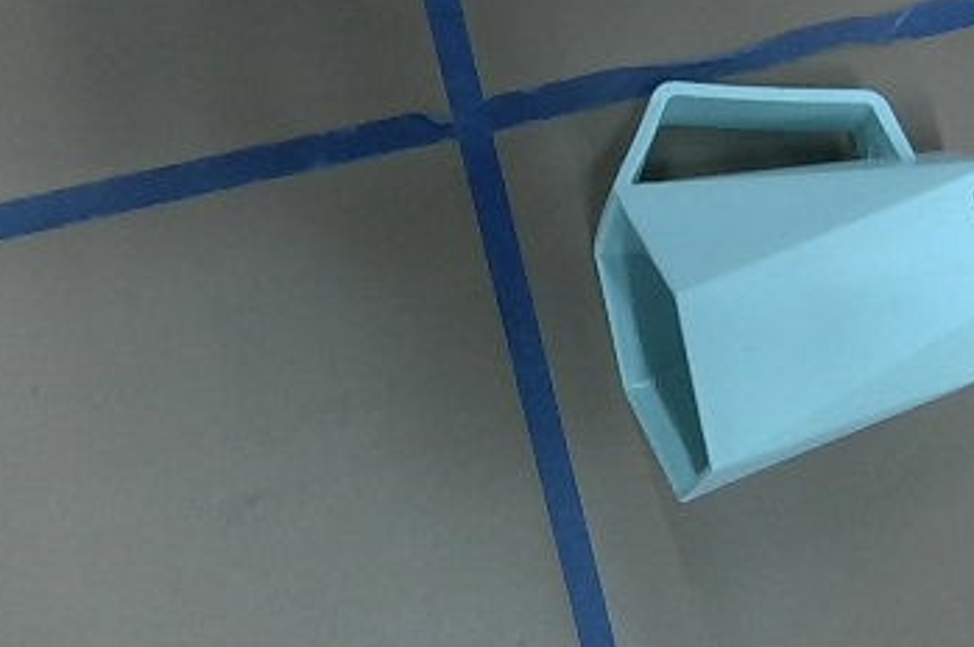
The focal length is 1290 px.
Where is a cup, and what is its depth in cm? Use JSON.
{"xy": [827, 327], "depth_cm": 31.6}
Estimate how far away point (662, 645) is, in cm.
39.2
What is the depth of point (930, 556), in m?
0.41
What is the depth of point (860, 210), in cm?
33.0
